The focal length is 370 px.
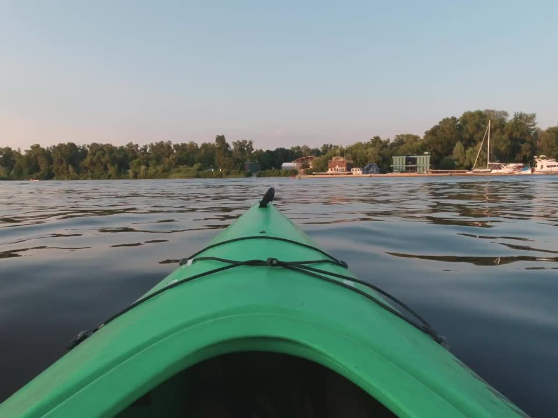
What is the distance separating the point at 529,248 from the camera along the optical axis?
4566mm

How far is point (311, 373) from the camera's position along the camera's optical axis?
1.60m

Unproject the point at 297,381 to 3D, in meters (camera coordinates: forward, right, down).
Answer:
(1.56, 0.08, 0.72)

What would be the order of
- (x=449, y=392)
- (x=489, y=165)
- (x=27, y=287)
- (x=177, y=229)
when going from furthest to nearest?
1. (x=489, y=165)
2. (x=177, y=229)
3. (x=27, y=287)
4. (x=449, y=392)

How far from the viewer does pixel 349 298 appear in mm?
1180

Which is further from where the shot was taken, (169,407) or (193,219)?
(193,219)

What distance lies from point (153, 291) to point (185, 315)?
56cm

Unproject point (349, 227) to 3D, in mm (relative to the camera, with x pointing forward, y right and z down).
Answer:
(6377, 1181, 311)

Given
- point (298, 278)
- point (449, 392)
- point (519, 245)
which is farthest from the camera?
point (519, 245)

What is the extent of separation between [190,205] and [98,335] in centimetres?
965

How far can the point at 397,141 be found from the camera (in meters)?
63.8

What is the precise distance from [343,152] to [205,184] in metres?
39.1

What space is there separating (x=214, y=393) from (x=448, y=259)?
10.8ft

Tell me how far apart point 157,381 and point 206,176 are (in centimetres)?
5656

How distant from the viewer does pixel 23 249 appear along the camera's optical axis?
4.43 metres

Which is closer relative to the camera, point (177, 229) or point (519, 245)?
point (519, 245)

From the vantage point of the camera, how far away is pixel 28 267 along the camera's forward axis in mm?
3595

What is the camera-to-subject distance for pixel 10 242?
4.88m

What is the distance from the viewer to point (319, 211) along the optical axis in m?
9.24

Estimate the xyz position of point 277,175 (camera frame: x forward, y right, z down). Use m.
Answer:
(59.12, -0.38, -5.45)

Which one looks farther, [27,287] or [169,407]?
[27,287]

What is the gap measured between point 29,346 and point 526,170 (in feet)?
166

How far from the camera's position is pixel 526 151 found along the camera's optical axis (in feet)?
174
